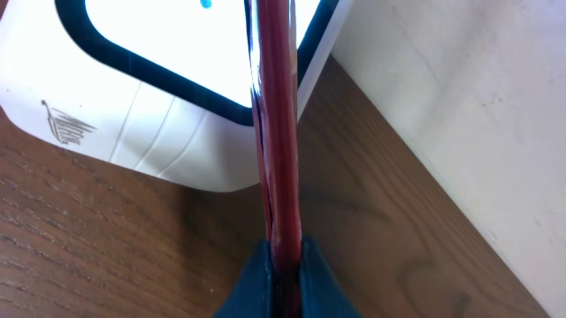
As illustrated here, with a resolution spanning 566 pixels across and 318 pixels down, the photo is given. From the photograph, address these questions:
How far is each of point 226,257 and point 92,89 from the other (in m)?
0.111

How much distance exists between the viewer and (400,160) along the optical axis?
246 millimetres

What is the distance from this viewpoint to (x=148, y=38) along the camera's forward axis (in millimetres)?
85

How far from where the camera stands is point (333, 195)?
0.205 m

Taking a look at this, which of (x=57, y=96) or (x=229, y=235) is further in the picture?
(x=229, y=235)

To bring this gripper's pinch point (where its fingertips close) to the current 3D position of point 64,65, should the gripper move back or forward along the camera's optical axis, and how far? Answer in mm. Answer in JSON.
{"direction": "back", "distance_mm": 17}

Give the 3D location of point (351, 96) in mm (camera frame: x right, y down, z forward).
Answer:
(55, -47, 221)

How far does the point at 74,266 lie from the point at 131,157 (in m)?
0.057

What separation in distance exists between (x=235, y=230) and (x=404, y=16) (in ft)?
0.531

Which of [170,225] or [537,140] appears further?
[537,140]

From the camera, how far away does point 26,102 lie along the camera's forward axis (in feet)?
0.275

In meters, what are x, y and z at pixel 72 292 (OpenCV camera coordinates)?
(-0.090, 0.059, 0.123)

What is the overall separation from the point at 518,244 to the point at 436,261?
99mm

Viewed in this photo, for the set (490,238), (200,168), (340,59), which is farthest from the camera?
(490,238)

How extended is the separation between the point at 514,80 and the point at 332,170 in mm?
119

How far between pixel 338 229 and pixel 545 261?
0.815ft

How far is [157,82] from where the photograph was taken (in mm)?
88

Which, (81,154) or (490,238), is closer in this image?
(81,154)

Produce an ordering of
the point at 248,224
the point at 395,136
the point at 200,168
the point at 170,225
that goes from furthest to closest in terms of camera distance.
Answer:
the point at 395,136
the point at 248,224
the point at 170,225
the point at 200,168

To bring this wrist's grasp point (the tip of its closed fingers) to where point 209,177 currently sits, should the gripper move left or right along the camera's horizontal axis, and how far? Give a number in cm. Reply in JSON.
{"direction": "left", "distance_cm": 3.1}

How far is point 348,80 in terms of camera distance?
221 millimetres

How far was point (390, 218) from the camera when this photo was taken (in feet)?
0.770

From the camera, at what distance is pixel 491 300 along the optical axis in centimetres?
31.1

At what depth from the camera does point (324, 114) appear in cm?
20.6

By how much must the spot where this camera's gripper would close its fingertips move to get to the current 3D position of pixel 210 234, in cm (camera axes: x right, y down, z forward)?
(-3.8, 0.7, 6.2)

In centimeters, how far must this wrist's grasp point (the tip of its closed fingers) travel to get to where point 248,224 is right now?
7.6

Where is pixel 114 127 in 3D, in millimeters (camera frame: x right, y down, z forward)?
(-55, -10, 95)
